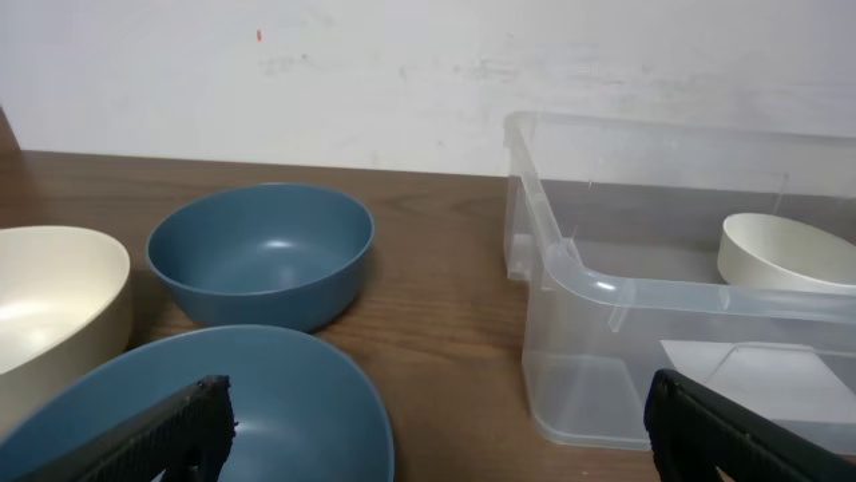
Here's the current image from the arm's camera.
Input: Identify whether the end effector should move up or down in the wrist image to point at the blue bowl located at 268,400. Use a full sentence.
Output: As shown by the wrist cam, the gripper reaches the blue bowl located at 268,400 in aim by moving down.
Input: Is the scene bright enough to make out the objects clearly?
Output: Yes, it's well lit
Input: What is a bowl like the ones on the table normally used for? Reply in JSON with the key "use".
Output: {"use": "holding or serving food"}
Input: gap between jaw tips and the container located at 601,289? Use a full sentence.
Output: The gap from the gripper tips to the container located at 601,289 is around 0.121 metres.
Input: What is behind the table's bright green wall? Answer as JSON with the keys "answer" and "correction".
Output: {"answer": null, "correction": "The wall behind the table is white, not bright green, and what is behind it can't be seen."}
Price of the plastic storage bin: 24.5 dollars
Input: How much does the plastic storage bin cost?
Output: 24.5 dollars
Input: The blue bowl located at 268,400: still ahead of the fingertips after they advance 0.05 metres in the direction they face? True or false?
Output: True
